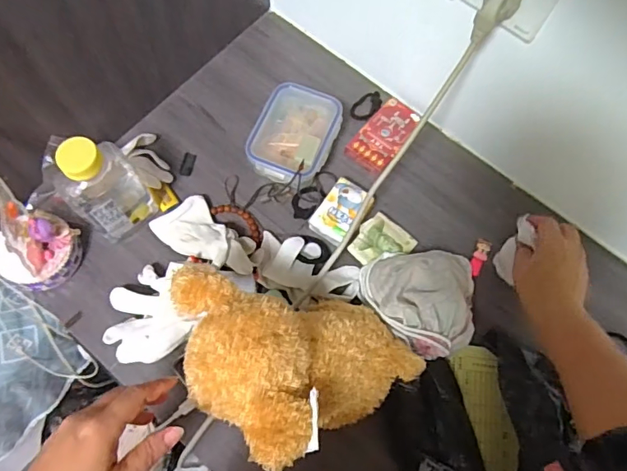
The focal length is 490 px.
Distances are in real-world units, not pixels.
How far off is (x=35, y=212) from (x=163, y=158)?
0.166 meters

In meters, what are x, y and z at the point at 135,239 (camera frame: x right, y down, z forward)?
(-0.222, 0.005, 0.609)

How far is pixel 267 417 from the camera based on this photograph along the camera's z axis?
1.202ft

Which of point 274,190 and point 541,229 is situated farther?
point 274,190

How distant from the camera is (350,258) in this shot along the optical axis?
0.604 m

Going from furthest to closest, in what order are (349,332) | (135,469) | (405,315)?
(405,315) → (349,332) → (135,469)

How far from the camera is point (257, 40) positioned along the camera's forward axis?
73.5 cm

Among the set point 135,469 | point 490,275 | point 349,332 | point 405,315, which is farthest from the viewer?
point 490,275

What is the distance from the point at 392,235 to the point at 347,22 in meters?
0.341

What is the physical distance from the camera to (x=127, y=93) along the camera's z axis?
619 mm

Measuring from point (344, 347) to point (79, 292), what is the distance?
0.337m

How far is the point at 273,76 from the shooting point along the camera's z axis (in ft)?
2.325

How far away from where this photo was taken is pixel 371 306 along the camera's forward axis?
54.0 centimetres

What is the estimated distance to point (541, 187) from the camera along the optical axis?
0.642 meters

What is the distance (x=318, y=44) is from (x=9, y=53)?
42.6 centimetres

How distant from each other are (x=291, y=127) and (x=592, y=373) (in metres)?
0.428

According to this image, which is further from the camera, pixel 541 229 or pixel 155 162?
pixel 155 162

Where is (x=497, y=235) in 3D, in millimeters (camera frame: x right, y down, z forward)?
(237, 1, 629)

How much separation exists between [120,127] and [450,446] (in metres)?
0.556

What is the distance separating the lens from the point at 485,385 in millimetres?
553

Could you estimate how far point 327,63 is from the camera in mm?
727

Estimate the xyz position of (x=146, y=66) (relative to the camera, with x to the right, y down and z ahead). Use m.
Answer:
(-0.210, -0.213, 0.615)
